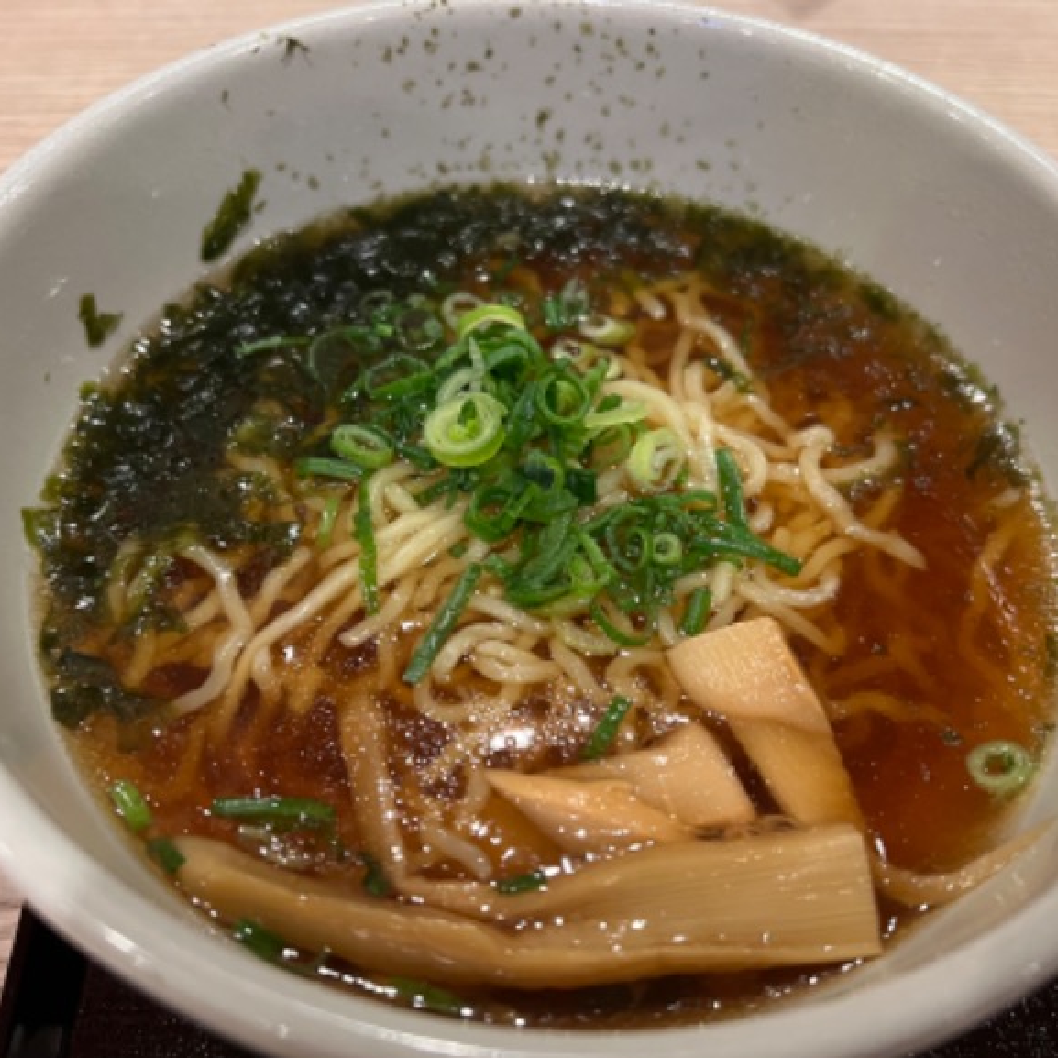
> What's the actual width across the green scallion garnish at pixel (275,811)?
Roughly 0.4 centimetres.
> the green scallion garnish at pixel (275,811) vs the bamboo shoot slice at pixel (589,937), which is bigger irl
The bamboo shoot slice.
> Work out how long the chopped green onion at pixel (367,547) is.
Roughly 1.9 centimetres.
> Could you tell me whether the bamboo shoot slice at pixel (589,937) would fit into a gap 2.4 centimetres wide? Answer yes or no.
Yes.
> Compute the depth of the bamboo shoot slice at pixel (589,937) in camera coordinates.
Roughly 20.3 centimetres.
